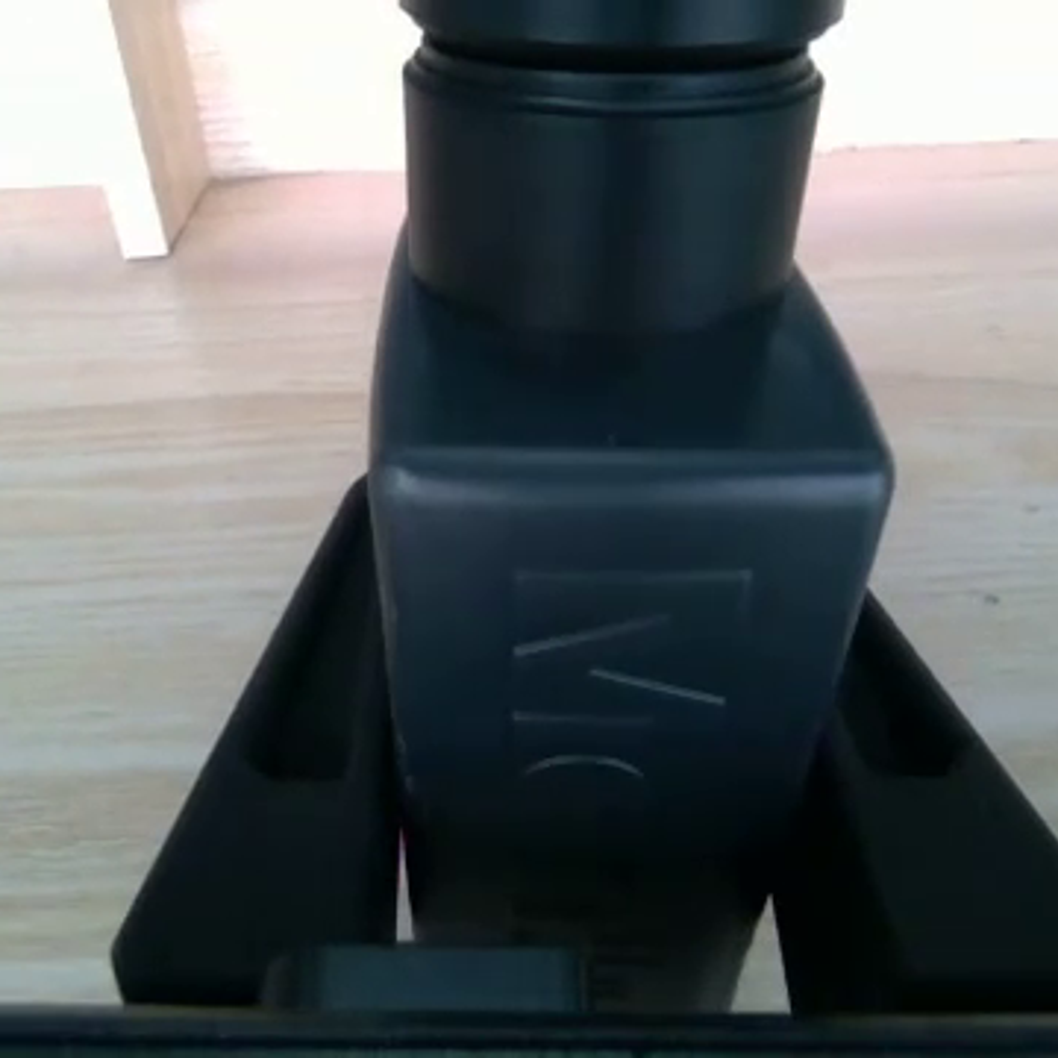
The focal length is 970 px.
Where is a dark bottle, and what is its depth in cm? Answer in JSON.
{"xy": [636, 468], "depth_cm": 6.2}
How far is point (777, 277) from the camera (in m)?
0.07
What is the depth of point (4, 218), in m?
0.40
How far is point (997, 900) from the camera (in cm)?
6.9
